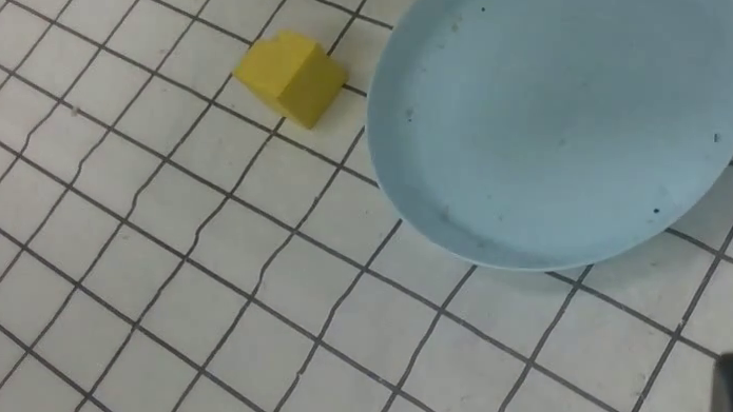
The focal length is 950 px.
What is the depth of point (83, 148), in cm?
55.5
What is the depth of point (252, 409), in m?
0.45
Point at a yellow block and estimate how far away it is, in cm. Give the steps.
Position in the image: (287, 69)
Opposite edges: (252, 44), (330, 102)
Span in pixels = sqrt((330 - 252)^2 + (102 - 44)^2) = 97 px
Real span ≈ 4.9 cm
Depth = focal length * real span / span in pixels = 950 * 4.9 / 97 = 48.0 cm
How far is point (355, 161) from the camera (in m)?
0.49
